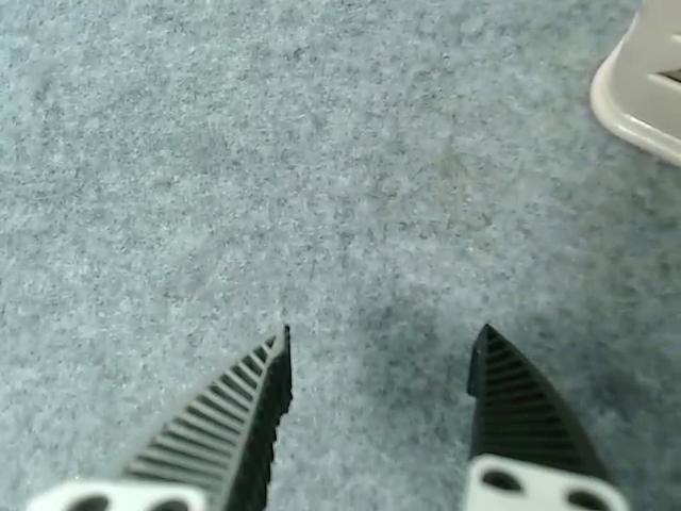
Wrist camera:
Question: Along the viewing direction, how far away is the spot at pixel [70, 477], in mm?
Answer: Depth: 163 mm.

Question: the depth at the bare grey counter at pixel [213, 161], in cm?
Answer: 18.7 cm, roughly.

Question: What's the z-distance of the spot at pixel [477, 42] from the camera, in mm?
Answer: I'd say 174 mm.

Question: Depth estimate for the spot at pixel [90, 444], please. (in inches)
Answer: I'd estimate 6.5 in.

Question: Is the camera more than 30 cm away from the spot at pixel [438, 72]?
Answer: no

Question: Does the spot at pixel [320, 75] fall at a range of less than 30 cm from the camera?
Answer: yes

